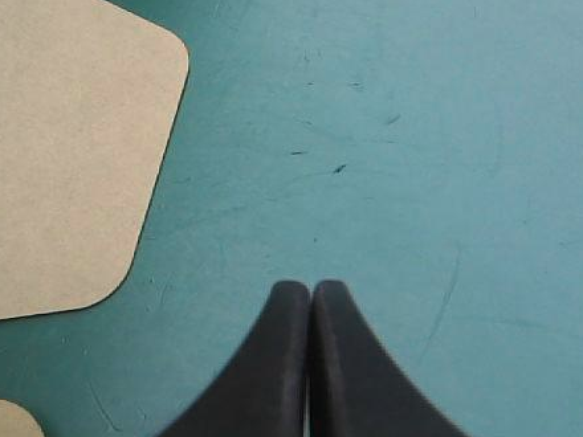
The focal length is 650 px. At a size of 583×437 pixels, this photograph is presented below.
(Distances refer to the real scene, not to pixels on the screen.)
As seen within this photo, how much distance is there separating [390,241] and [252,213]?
5.5 centimetres

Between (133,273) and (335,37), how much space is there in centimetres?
13.5

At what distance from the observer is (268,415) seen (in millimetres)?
79

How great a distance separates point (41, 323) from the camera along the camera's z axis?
0.238 metres

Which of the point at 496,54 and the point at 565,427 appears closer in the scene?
the point at 565,427

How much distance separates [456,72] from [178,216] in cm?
13.7

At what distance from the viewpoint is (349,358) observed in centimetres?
9.2

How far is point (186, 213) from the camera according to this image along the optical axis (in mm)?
255

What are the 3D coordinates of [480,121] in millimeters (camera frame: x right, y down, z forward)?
(81, -42, 276)

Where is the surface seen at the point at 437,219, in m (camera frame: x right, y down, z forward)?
(0.058, 0.000, 0.259)

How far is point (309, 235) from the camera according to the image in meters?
0.255

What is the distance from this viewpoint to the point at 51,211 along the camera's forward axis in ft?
0.827

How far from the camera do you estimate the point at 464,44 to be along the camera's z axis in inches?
11.44

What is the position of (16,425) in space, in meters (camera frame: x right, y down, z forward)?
(-0.090, 0.067, 0.225)

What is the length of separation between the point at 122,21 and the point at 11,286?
0.123m

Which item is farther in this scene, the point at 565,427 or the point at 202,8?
the point at 202,8

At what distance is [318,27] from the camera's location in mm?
291

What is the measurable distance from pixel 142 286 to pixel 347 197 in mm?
85

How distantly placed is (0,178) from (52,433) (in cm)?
9.7

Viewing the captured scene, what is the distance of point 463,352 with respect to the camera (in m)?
0.241
